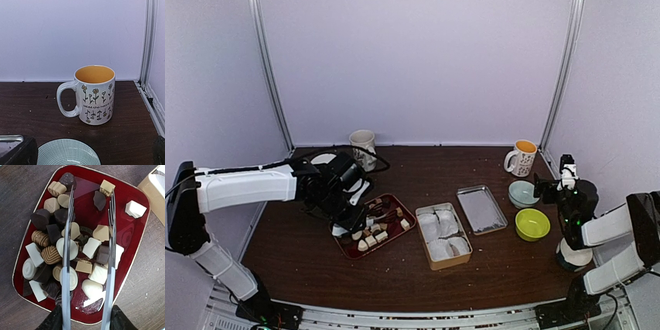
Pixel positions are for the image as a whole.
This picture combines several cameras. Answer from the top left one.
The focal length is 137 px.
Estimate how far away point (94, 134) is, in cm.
28.3
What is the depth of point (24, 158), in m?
0.072
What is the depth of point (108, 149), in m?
0.246
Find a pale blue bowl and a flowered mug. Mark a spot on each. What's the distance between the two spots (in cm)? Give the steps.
Pale blue bowl: pixel (68, 156), depth ≈ 20.4 cm
Flowered mug: pixel (96, 95), depth ≈ 25.9 cm
Offset in the image plane ≈ 11.4 cm
Depth offset = 25.9 − 20.4 = 5.5 cm
Total distance = √(offset in the image plane² + depth offset²) = √(11.4² + 5.5²) = 12.7 cm
